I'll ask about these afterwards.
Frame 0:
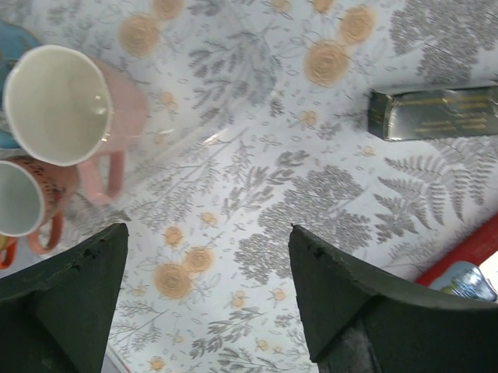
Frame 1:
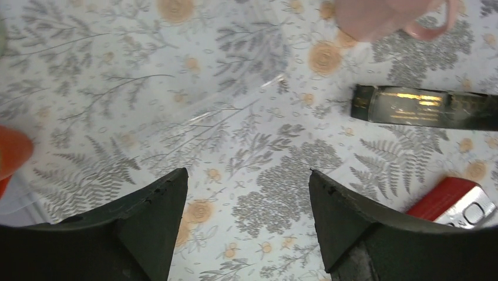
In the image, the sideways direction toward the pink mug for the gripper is right.
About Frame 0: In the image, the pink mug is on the left.
